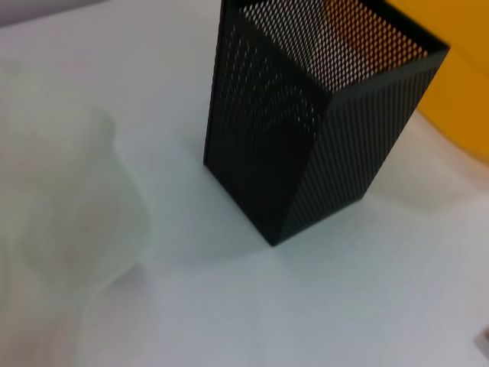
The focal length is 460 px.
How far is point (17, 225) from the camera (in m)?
0.233
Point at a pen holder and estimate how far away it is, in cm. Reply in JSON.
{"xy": [313, 115], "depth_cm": 18.1}
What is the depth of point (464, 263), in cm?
26.5
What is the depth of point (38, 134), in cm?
23.3
